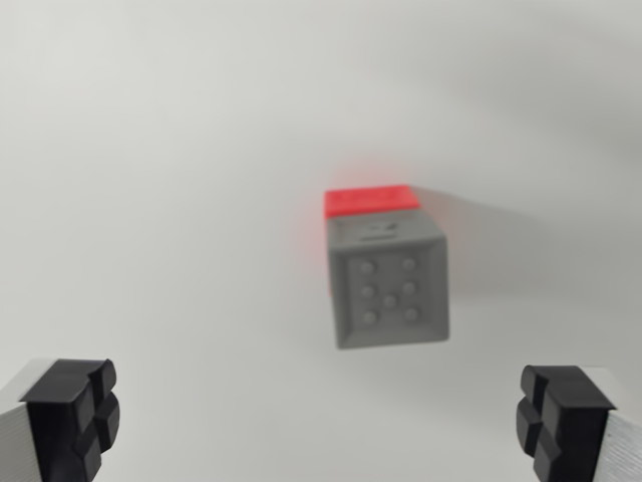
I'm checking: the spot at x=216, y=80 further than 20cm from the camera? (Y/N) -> Y.
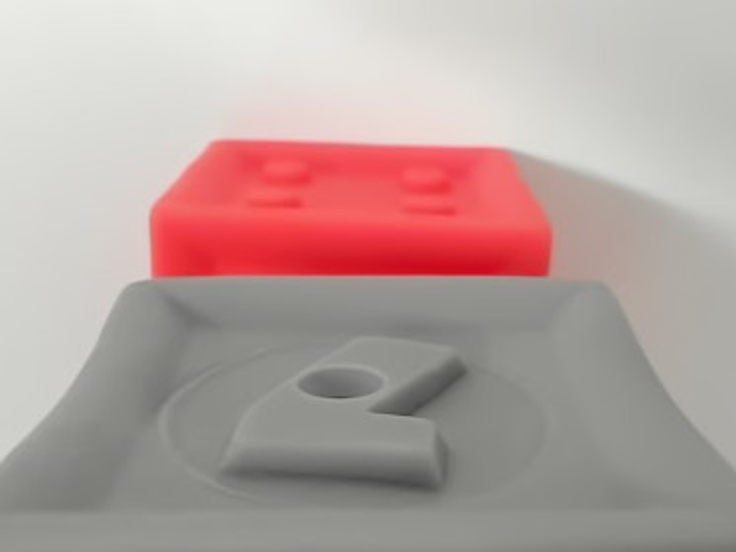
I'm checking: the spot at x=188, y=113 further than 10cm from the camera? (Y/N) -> Y.
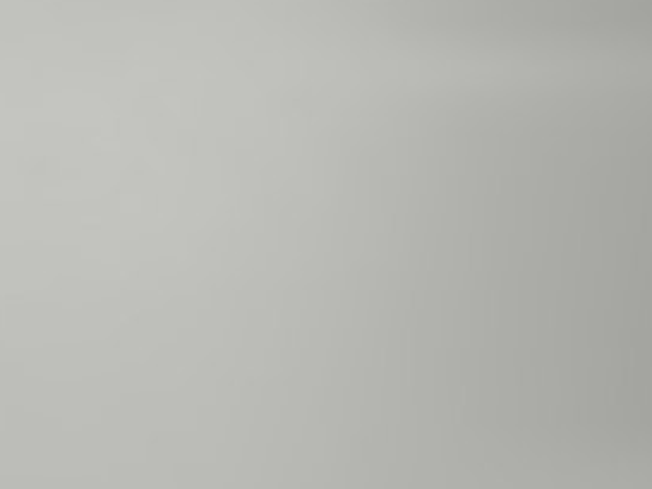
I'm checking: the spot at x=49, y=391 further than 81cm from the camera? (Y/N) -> N.
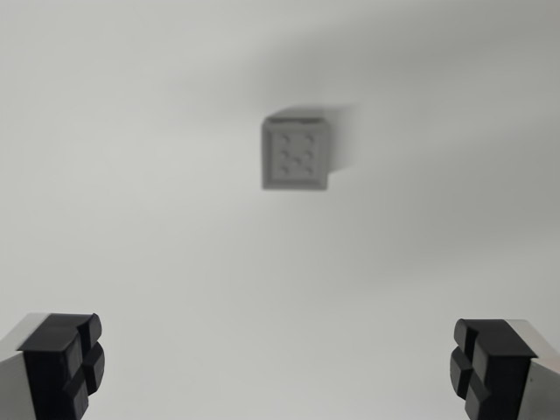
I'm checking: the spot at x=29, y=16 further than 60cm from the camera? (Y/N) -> N.
